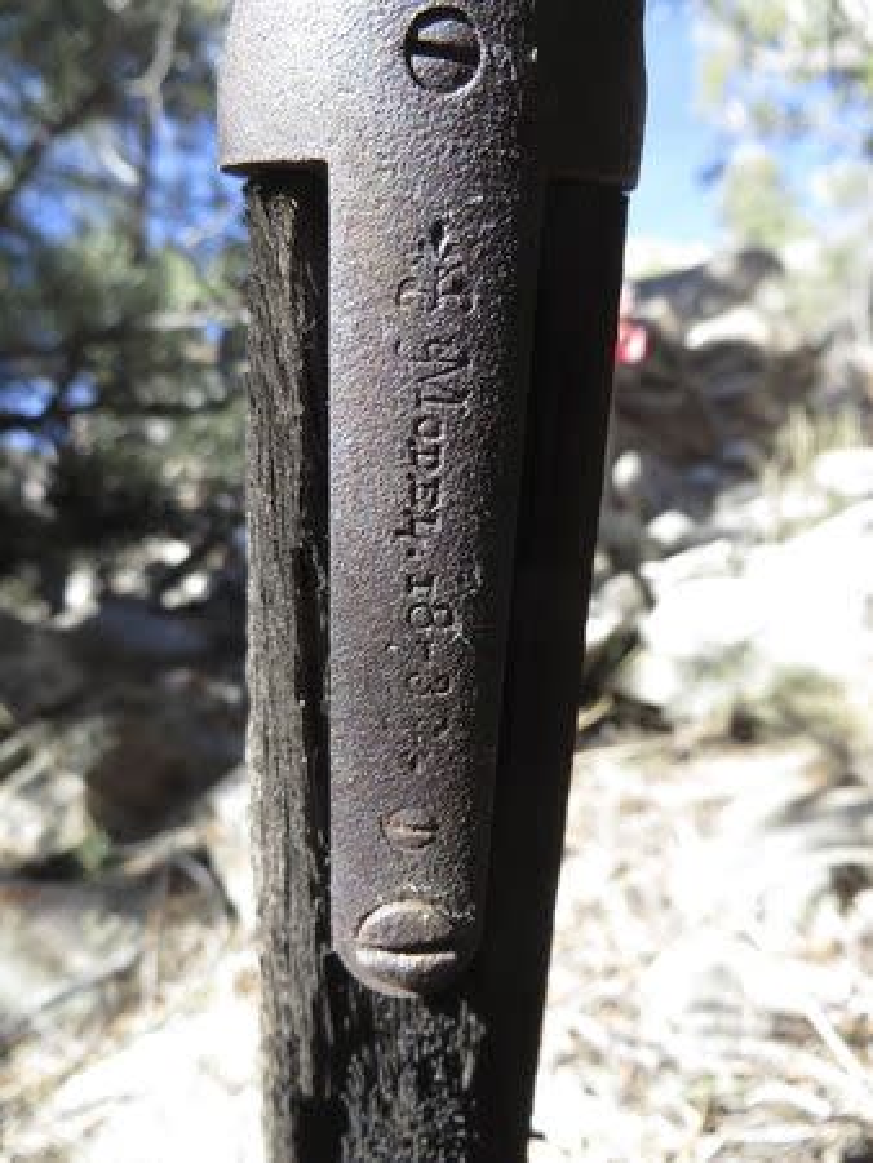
The metal screw seen at [411, 949] or the point at [365, 60], which one's closer?
=> the point at [365, 60]
I'm wondering how far the point at [365, 60] is from the metal screw seen at [411, 949].
=> roughly 3 inches
I need to know if the point at [566, 363] is closer than 3 inches to the camera. (yes/no)
=> no
Along the viewing direction, how far away is the point at [453, 257]?
=> roughly 6 inches
what is distance of the point at [530, 572] to the camera
=> roughly 6 inches
